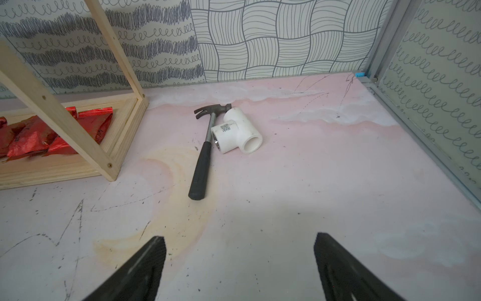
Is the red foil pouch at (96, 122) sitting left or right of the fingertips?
Measured against the claw, the red foil pouch at (96, 122) lies left.

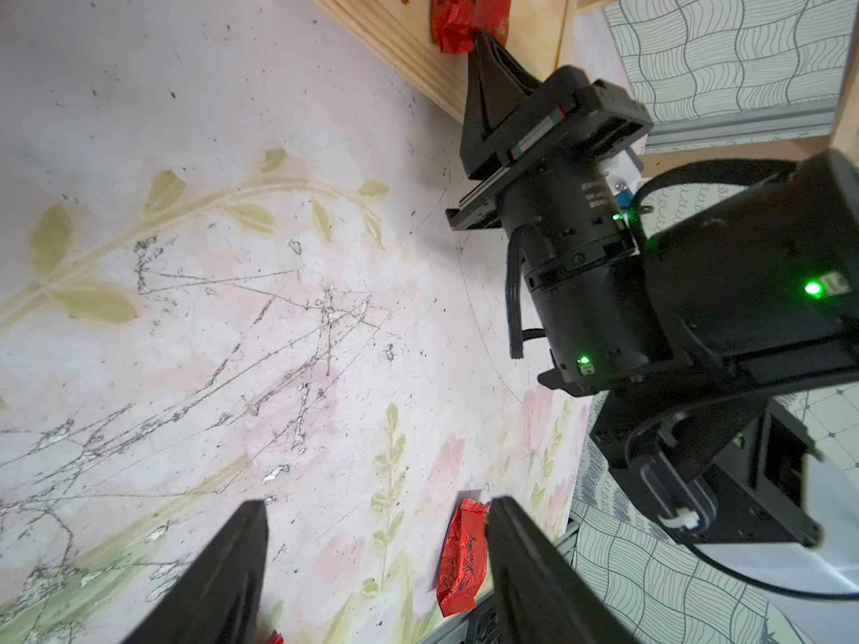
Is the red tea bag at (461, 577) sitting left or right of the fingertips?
Measured against the claw, the red tea bag at (461, 577) lies right.

